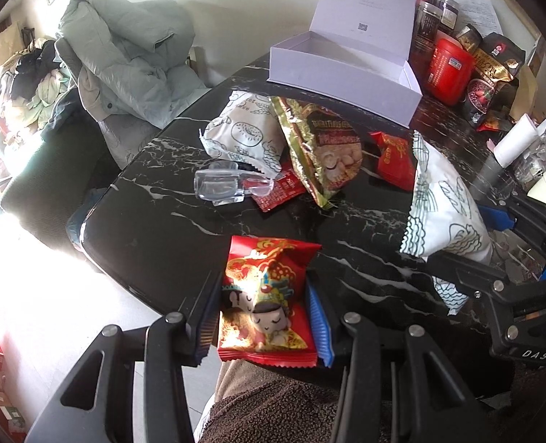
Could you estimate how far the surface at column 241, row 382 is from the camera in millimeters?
I'd say 286 mm.

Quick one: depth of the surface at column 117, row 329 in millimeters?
It's roughly 62 mm from the lens.

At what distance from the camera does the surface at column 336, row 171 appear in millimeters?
163 mm from the camera.

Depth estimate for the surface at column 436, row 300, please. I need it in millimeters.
It's about 142 mm away.

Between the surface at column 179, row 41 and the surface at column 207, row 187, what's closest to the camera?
the surface at column 207, row 187

